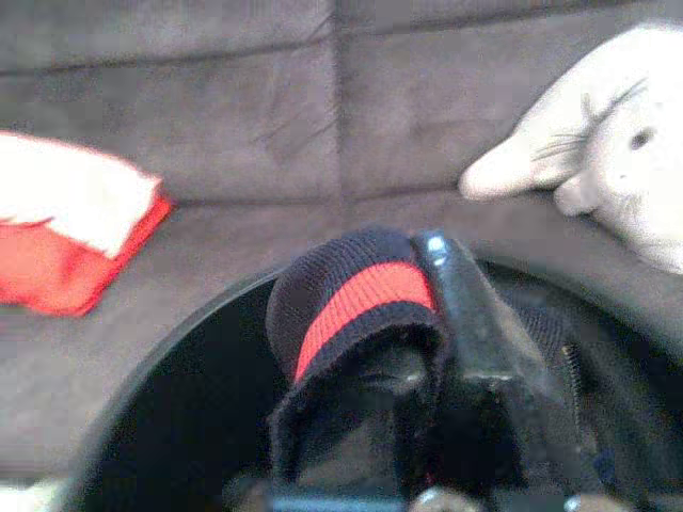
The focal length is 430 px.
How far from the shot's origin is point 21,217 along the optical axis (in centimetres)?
73.0

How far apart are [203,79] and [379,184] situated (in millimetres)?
416

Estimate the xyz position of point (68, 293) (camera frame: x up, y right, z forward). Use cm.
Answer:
(-6.7, -44.7, 69.2)

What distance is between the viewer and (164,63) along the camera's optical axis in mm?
879

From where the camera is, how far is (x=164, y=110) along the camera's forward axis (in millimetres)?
876

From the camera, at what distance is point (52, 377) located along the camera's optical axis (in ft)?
2.099

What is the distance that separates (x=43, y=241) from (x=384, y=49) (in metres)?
0.704

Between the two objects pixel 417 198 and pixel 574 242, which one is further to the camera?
pixel 417 198

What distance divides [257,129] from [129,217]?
0.987ft

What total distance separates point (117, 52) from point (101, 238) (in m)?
0.413

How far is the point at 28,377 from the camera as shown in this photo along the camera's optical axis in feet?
2.119

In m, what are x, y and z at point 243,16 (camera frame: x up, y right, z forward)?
(0.459, -0.193, 0.825)

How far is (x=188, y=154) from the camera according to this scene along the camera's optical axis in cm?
88.3

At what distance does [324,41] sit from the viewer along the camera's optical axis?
0.847 m

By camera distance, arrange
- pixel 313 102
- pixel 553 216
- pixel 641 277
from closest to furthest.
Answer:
pixel 641 277, pixel 553 216, pixel 313 102

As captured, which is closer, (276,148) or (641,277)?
(641,277)

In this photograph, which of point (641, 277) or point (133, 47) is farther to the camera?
point (133, 47)

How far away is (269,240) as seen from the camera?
2.568ft

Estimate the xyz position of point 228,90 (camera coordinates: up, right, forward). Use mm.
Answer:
(328, -230, 859)

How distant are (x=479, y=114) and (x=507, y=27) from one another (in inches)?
6.57

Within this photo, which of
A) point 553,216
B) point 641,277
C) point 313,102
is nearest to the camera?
point 641,277

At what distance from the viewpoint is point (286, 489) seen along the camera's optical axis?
61 millimetres

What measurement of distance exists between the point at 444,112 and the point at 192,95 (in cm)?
50.4
